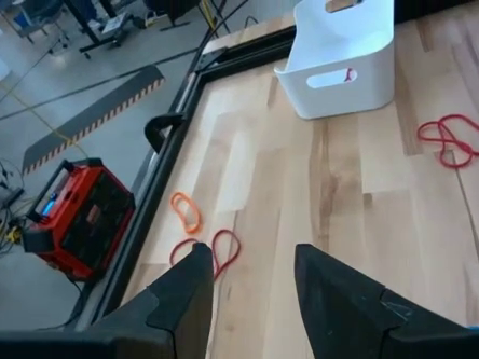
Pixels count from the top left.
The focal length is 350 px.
Question: If you want to line up with the white basket @ (336, 77), is it a left or a right move?
1) right
2) left
Answer: 1

Question: Q: Based on the wrist camera image, which vertical direction must the end effector shift to point directly at the white basket @ (336, 77)?
1) down
2) up
Answer: 2

Question: How far must you still advance to be level with the white basket @ (336, 77)?
1) 17.1 centimeters
2) 8.7 centimeters
3) 33.7 centimeters
Answer: 3

